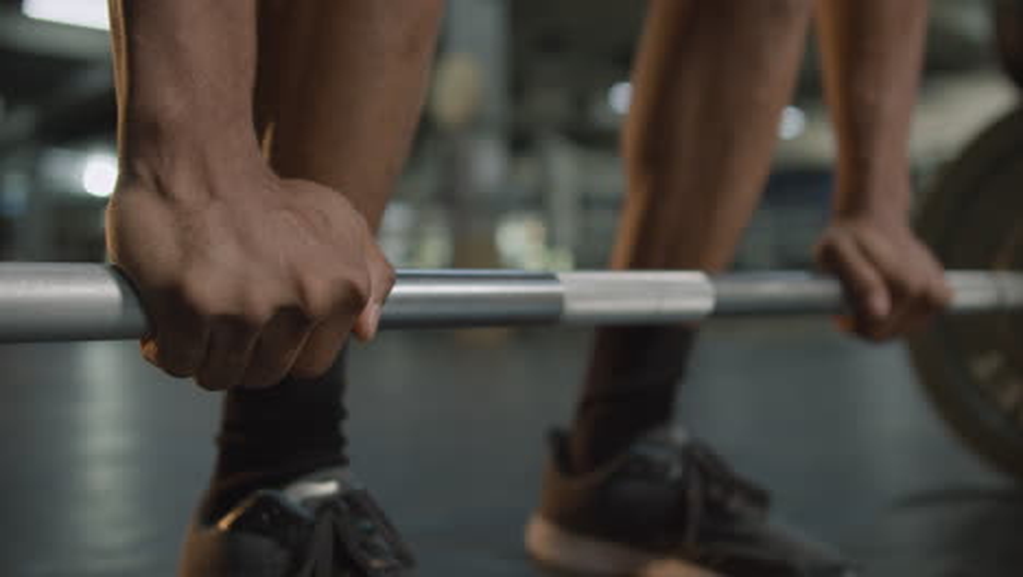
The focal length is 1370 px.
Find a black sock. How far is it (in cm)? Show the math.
Pixel: (276, 436)
Edge pixels: (202, 508), (344, 381)
Apparent size = sqrt((344 - 202)^2 + (508 - 381)^2) = 191 px
Real size: about 9.5 cm
Depth = focal length * real size / apparent size = 1370 * 9.5 / 191 = 68.1 cm
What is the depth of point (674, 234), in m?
0.86
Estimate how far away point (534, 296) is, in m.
0.69
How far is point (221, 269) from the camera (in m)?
0.54
